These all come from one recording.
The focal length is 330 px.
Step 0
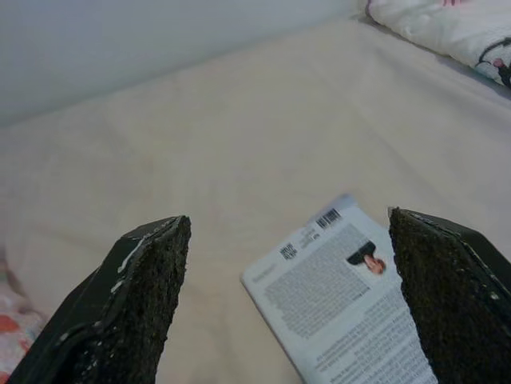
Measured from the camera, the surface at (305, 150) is 45.9 cm away.
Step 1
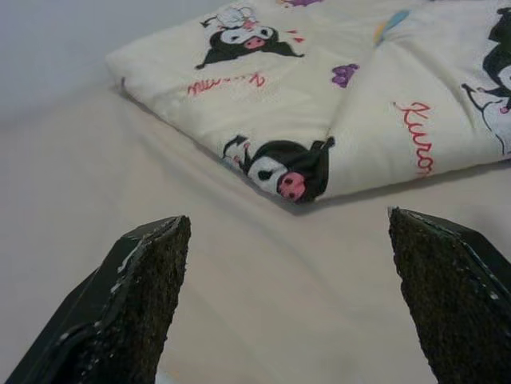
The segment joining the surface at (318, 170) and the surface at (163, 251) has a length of 35.4 cm.
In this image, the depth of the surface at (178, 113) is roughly 58.3 cm.
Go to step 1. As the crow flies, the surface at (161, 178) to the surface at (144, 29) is 44.8 cm.
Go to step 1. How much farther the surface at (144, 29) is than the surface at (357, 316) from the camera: 39.5 cm.
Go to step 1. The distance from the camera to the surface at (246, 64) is 64.1 cm.
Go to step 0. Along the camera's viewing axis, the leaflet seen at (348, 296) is 29.0 cm out.
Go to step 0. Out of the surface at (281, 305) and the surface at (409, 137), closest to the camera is the surface at (281, 305).
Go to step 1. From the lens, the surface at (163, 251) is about 8.3 cm away.
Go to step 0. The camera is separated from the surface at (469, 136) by 39.2 cm.
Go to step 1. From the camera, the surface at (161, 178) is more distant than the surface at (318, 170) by 11.2 cm.
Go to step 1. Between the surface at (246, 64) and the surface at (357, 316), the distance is 49.9 cm.
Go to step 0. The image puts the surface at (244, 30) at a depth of 80.7 cm.
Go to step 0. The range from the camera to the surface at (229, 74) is 73.6 cm.
